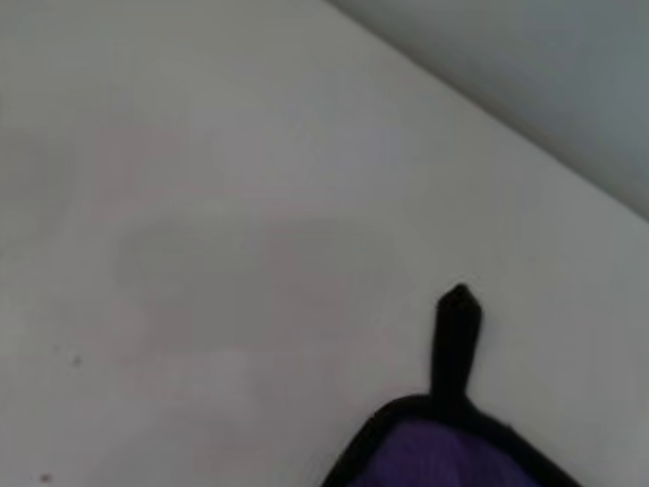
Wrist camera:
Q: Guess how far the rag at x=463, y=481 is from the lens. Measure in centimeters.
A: 25.8 centimeters
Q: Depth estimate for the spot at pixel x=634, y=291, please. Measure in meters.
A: 0.329 meters
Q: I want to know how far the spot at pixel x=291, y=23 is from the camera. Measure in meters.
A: 0.387 meters
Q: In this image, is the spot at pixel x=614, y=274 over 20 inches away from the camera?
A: No
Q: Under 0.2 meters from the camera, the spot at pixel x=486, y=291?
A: No
